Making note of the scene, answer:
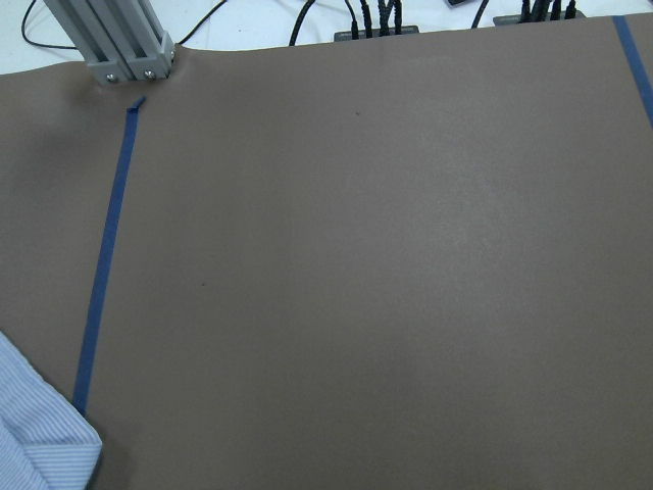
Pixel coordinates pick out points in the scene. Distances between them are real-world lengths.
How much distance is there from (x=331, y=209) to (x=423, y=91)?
0.416ft

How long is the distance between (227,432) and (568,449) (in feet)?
0.63

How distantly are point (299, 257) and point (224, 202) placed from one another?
73 mm

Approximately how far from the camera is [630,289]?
290 mm

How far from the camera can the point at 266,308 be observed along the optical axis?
1.009 feet

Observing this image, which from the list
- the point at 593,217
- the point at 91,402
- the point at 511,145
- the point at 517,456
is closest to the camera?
the point at 517,456

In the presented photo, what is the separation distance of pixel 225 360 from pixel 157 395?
46 mm

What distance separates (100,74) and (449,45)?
0.954ft

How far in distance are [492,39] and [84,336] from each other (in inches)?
15.08

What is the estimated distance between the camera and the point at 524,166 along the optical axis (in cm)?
33.4

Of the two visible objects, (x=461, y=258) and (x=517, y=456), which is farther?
(x=461, y=258)

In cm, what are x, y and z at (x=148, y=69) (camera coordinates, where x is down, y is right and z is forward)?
(-14.3, -14.8, 39.0)

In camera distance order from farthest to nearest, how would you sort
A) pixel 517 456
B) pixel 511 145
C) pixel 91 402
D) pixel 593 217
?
pixel 511 145
pixel 593 217
pixel 91 402
pixel 517 456

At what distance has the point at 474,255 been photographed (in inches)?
12.18

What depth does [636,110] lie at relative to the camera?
1.133ft

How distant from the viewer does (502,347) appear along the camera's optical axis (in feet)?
0.93

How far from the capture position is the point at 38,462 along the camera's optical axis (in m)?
0.28

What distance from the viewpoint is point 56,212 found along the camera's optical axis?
0.36m

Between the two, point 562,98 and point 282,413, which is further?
point 562,98

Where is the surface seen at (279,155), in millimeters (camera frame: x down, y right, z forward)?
(-67, -37, 359)

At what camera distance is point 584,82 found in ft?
1.18

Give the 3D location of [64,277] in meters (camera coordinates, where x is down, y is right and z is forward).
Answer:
(0.024, -0.185, 0.332)
